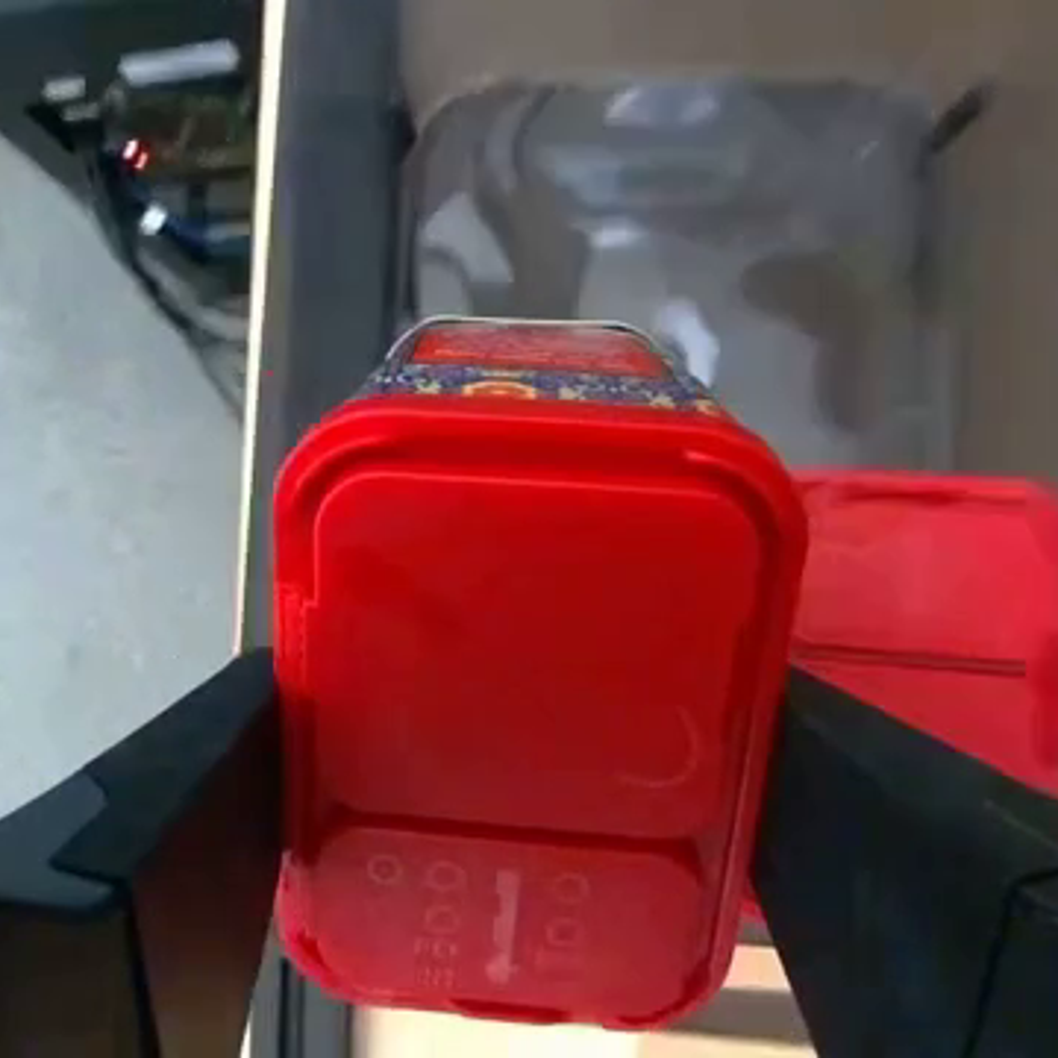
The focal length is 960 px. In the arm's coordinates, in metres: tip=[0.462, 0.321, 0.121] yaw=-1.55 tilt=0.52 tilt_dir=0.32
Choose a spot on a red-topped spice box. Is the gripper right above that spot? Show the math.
Red-topped spice box: at (524, 721)
Going straight down, the gripper lands at: (509, 704)
Gap right in the picture ~ 0.004 m
Gap up in the picture ~ -0.001 m
Picture right, in the arm's axes = (cos(yaw), sin(yaw)) = (cos(-1.55), sin(-1.55)) = (0.021, -1.000)
Picture up, in the arm's axes = (-sin(yaw), cos(yaw)) = (1.000, 0.021)
Move = gap right * picture right + gap up * picture up = 0.004 * (0.021, -1.000) + (-0.001) * (1.000, 0.021) = (-0.001, -0.004) m
New position = tip + move = (0.462, 0.321) + (-0.001, -0.004) = (0.461, 0.317) m
Length of the move = sqrt((-0.001)**2 + (-0.004)**2) = 0.004 m
Lined up (within 0.02 m)? 0.004 < 0.02, so yes
